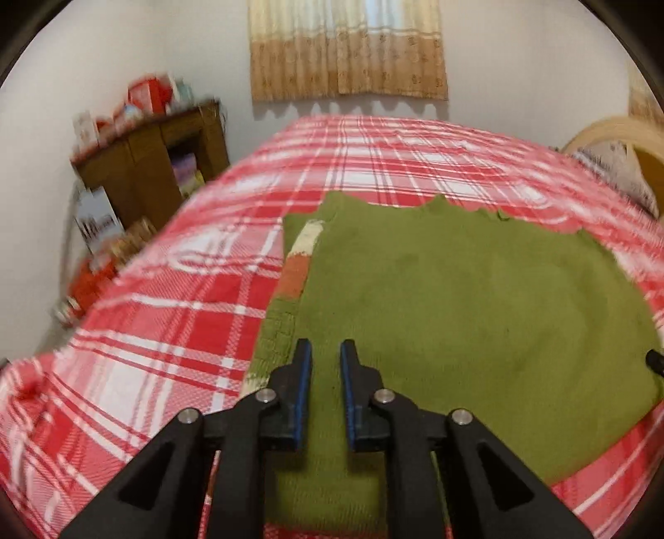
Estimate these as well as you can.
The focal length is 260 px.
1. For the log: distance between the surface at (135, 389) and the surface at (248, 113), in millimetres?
Around 2190mm
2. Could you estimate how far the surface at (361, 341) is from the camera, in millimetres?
Around 130mm
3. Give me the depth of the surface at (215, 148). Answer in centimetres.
Around 167.2cm
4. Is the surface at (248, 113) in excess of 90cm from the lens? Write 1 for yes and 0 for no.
1
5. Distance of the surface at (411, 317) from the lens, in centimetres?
Around 13.9cm
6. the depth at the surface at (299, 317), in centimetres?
Around 13.9cm
